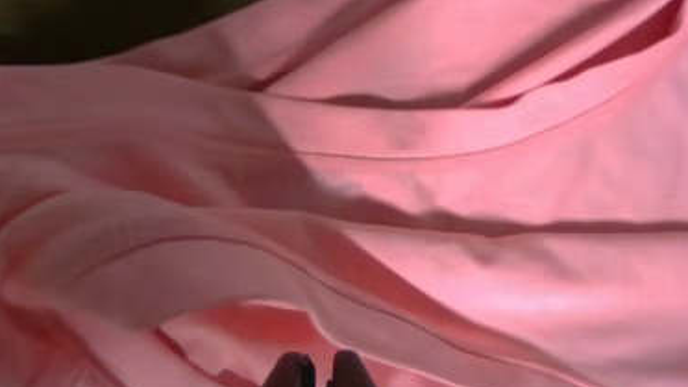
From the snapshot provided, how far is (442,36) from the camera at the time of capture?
196mm

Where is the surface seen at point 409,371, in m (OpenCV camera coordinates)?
(0.020, 0.055, 0.190)

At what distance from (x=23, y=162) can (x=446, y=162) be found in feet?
0.42

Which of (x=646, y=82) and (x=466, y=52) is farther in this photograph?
(x=646, y=82)

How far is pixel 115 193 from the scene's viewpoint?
163 mm

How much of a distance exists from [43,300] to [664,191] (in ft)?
0.71

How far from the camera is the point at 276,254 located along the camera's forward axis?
178mm

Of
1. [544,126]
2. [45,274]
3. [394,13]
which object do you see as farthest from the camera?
[544,126]

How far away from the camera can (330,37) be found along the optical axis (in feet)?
0.61

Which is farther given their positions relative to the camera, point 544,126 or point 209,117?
point 544,126

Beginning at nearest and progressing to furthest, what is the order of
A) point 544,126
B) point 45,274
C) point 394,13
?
point 45,274 < point 394,13 < point 544,126

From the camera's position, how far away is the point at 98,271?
0.16 metres

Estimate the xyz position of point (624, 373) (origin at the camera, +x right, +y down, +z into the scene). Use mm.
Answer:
(103, 66, 230)

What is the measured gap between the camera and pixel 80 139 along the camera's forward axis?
0.530ft

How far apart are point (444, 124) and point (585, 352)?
0.10 metres

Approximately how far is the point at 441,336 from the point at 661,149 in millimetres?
111

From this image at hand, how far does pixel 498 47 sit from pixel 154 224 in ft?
0.41

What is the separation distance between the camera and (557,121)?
0.21 meters

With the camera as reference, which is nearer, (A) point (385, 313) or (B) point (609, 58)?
(A) point (385, 313)

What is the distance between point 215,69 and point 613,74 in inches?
5.43

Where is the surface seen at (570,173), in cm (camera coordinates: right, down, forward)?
(7.9, -0.7, 21.6)

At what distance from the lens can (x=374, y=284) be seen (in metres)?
0.19

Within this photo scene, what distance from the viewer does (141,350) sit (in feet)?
0.55
